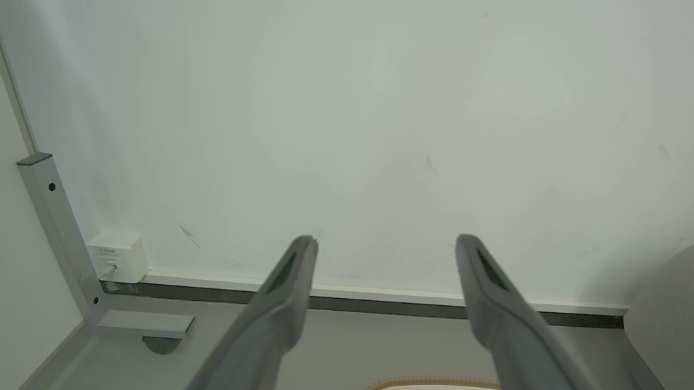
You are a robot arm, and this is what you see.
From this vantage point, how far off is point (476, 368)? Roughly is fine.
64 cm
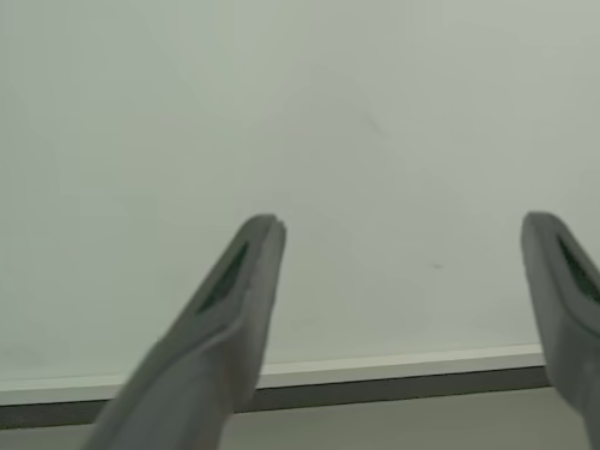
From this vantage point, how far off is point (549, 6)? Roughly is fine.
49 cm
